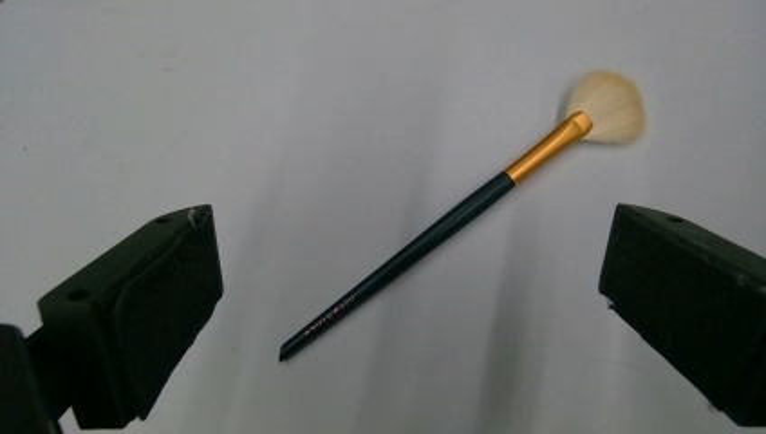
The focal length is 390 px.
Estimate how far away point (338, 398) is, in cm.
14.4
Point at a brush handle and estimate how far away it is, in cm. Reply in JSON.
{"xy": [499, 185], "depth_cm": 14.2}
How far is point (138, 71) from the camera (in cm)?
20.3
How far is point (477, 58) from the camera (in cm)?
16.3
